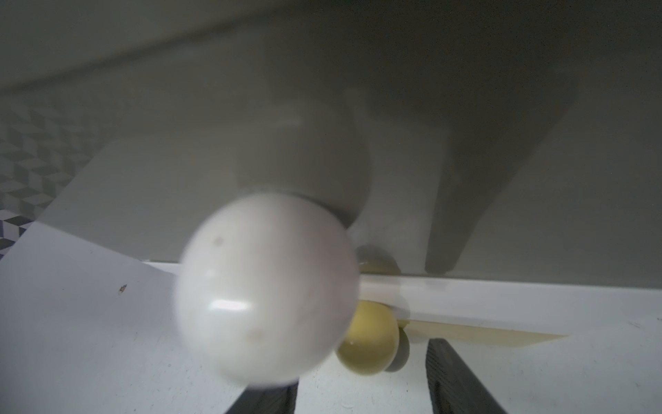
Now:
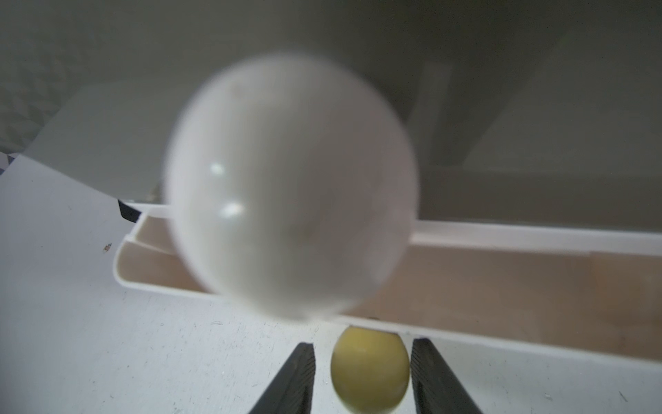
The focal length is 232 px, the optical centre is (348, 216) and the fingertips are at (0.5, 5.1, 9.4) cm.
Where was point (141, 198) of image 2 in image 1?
[157, 258]
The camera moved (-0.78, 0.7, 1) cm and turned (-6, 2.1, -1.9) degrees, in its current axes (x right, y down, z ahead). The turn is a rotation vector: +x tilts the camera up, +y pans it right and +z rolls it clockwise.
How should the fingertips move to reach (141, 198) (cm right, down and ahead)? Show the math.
In image 1: (157, 258)
Lens distortion: small, but non-square pixels can throw off triangulation
Depth by eye ≈ 7.5 cm
Right of the camera = (x − centre x) × depth ÷ focal length = (141 − 348) × 7.5 ÷ 232 = -6.7 cm
Down from the camera = (y − centre y) × depth ÷ focal length = (198 − 216) × 7.5 ÷ 232 = -0.6 cm
From the fingertips = (right, down, depth) − fingertips = (-6.7, -0.6, 7.5) − (0.5, 5.1, 9.4) = (-7.2, -5.7, -1.9) cm
Between the fingers? no
